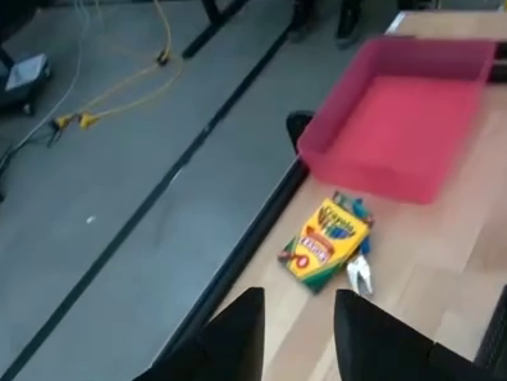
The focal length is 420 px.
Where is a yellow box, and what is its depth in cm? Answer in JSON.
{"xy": [315, 254], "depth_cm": 50.4}
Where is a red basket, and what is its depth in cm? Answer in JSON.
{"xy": [384, 139], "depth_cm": 60.7}
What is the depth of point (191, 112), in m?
2.471
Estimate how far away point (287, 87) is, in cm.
232.0
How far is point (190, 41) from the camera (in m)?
3.062
